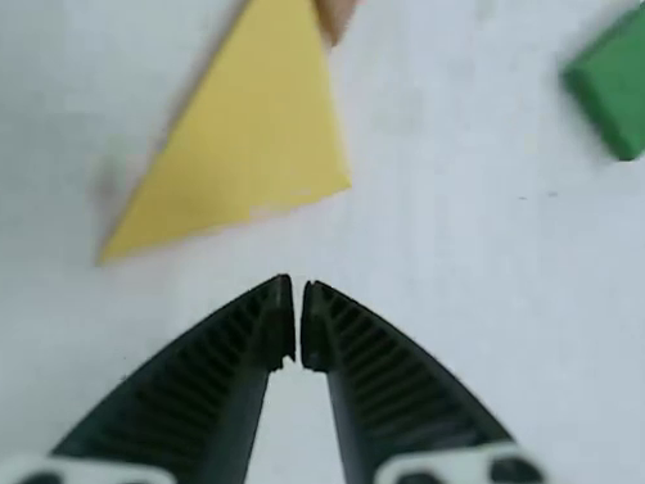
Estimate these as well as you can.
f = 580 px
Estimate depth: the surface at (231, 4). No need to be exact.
Depth: 7 in.
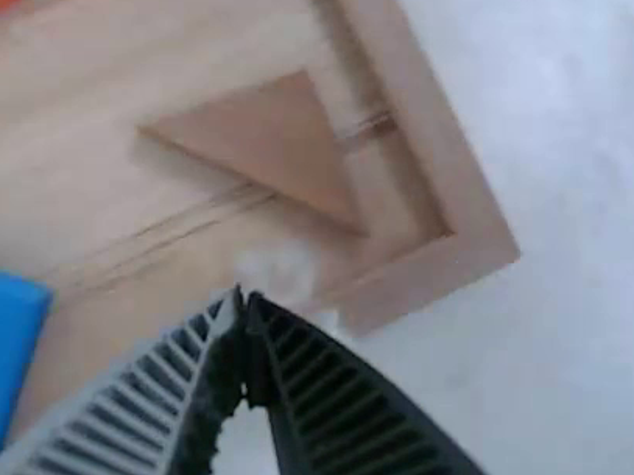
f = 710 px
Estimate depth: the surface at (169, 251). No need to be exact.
Depth: 5 in.
